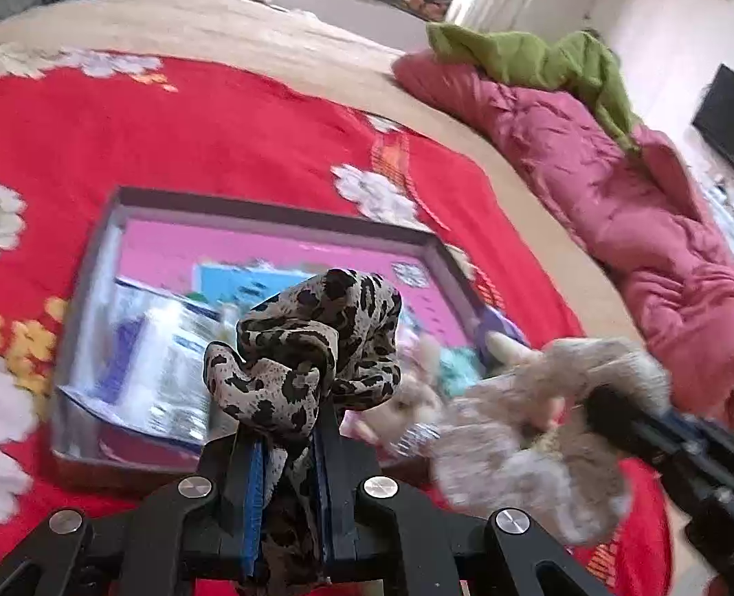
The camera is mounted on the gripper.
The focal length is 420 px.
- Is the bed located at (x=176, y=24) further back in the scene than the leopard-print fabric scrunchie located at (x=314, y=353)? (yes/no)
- yes
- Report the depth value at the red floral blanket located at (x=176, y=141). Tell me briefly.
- 0.385 m, roughly.
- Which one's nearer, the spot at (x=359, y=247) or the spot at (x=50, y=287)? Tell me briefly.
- The spot at (x=50, y=287), I think.
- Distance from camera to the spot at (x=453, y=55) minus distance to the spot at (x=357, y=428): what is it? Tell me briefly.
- About 0.708 m further away.
